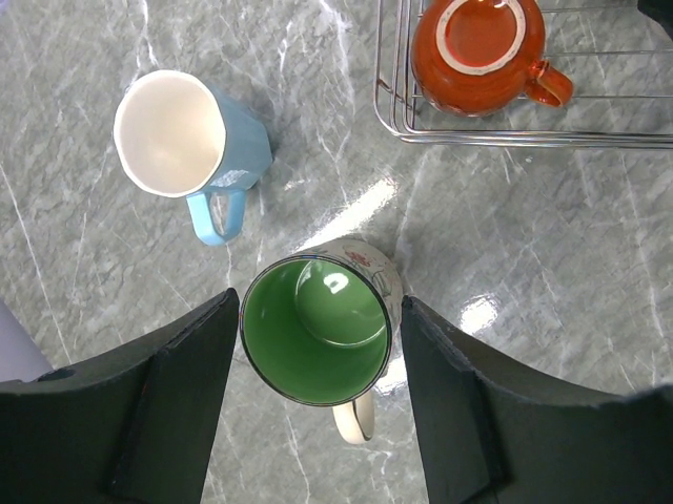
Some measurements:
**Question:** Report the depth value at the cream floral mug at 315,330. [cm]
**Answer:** 36.8 centimetres

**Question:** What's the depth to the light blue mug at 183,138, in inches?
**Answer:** 12.0 inches

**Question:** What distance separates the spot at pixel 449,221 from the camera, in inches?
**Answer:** 13.5 inches

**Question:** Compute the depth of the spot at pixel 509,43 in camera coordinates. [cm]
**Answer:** 24.0 centimetres

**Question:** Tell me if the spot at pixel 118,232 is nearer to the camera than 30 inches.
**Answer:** yes

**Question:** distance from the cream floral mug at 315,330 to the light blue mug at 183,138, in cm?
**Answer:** 19.2 centimetres

